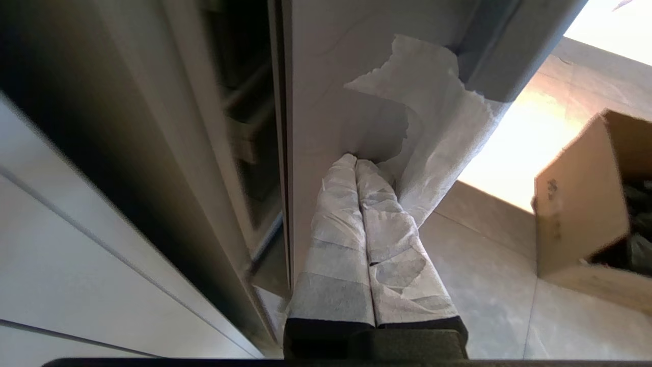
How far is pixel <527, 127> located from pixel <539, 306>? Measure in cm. roughly 91.6cm
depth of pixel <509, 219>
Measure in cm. roughly 136.9cm
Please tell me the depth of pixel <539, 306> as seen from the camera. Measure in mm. roughly 1197mm
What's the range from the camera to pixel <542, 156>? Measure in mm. roughly 1585mm
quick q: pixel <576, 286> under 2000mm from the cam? yes
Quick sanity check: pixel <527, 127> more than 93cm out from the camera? yes
